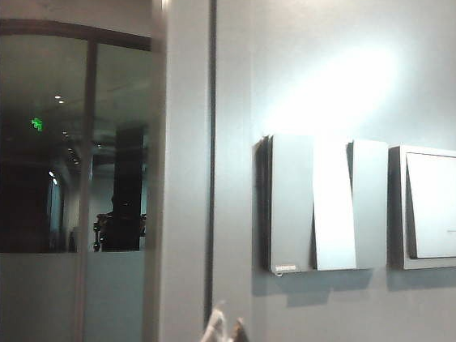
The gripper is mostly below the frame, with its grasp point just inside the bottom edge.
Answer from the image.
Question: What is the fingertip distance to the separate single switch plate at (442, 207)? Give it in cm.
Answer: 23.0

